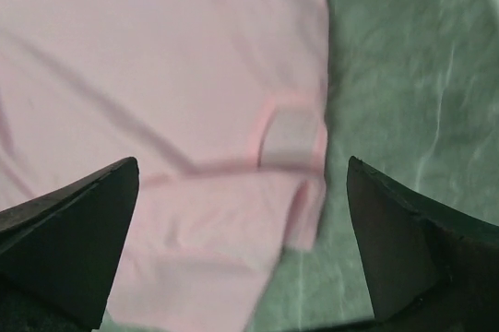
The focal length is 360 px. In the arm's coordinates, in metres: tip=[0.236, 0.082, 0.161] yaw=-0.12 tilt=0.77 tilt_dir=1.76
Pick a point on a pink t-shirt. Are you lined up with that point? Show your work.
Pink t-shirt: at (157, 35)
Spot straight below the gripper: (303, 118)
Gap right in the picture ≈ -0.128 m
Gap up in the picture ≈ 0.069 m
Picture right, in the arm's axes = (cos(yaw), sin(yaw)) = (cos(-0.12), sin(-0.12)) = (0.993, -0.120)
Picture up, in the arm's axes = (-sin(yaw), cos(yaw)) = (0.120, 0.993)
Move = gap right · picture right + gap up · picture up = -0.128 · (0.993, -0.120) + 0.069 · (0.120, 0.993) = (-0.119, 0.084) m
Target = tip + move = (0.236, 0.082) + (-0.119, 0.084) = (0.117, 0.166) m
Distance to move = √((-0.119)² + 0.084²) = 0.146 m
Lined up (within 0.02 m)? 0.146 ≥ 0.02, so no
